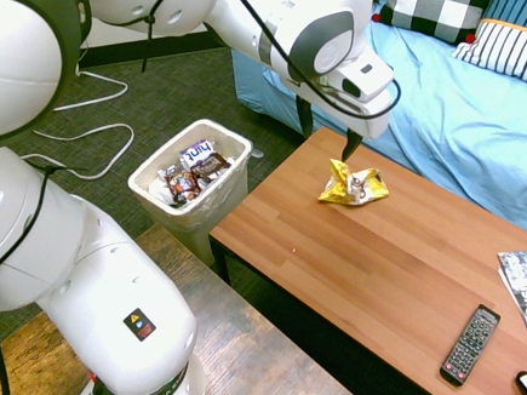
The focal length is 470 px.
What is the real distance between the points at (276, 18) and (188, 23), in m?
0.194
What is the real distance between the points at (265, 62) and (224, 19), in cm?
7.3
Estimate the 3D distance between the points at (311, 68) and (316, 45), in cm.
3.0
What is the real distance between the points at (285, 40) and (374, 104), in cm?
18.5
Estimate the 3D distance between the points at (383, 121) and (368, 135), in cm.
2.9
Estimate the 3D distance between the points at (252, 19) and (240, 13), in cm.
2.0
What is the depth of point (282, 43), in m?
0.551
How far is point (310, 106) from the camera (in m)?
0.804
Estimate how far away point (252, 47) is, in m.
0.588
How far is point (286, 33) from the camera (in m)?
0.547
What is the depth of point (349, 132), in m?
0.752
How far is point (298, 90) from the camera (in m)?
0.778
